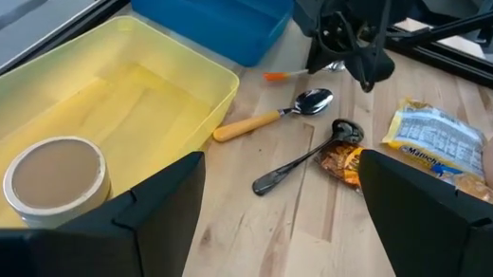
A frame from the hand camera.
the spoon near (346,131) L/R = right
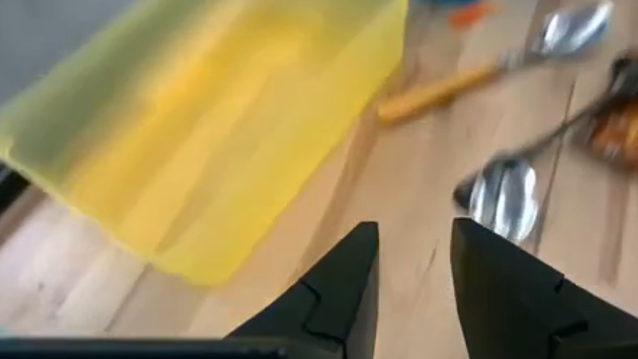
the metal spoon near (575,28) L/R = right
